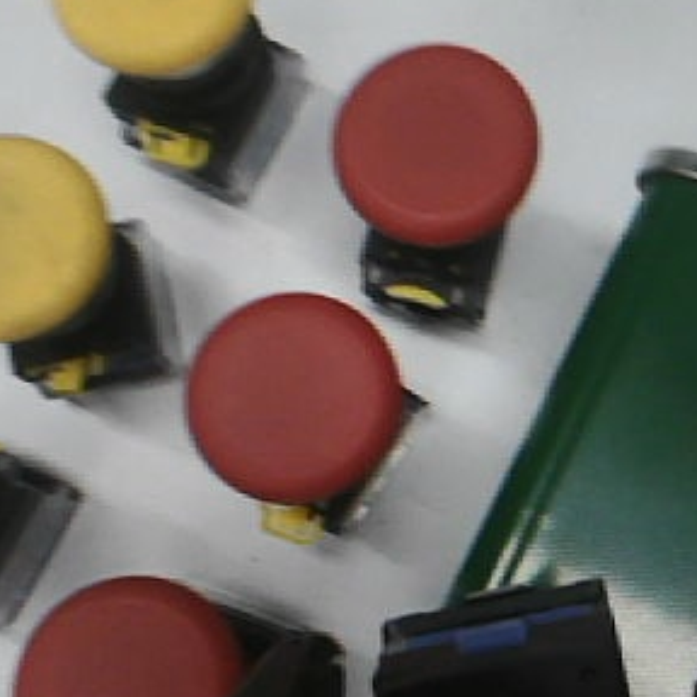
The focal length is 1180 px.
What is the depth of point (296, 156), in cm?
29.1
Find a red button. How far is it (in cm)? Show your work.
Position in the image: (434, 129)
Endpoints: (335, 146), (538, 146)
Span in the image = 538 − 335 = 203 px
Physical span ≈ 3.7 cm
Distance = focal length × physical span / span in the image = 1180 × 3.7 / 203 = 21.5 cm
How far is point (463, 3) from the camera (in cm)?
29.8
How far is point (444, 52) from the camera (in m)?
0.217
